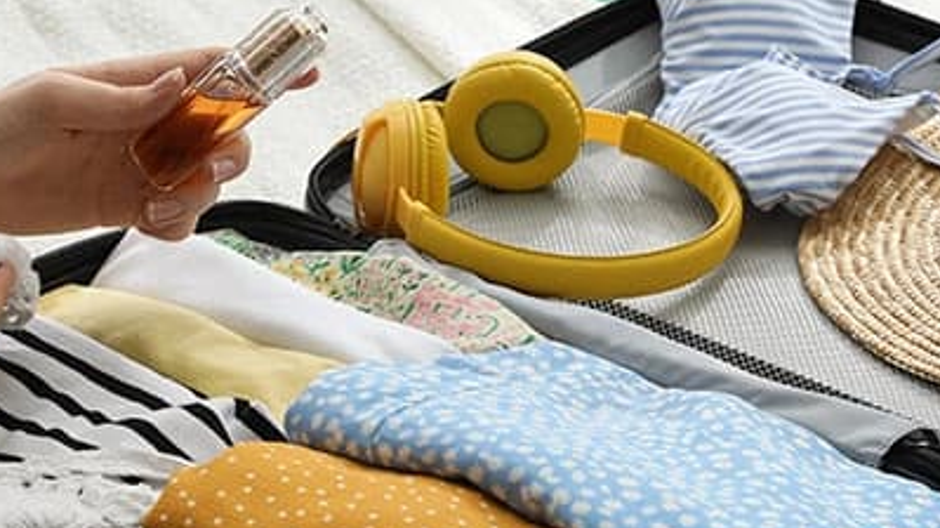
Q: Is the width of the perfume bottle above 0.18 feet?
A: no
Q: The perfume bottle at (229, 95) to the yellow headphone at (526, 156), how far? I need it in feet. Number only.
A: 0.9
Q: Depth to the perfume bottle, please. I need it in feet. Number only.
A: 5.6
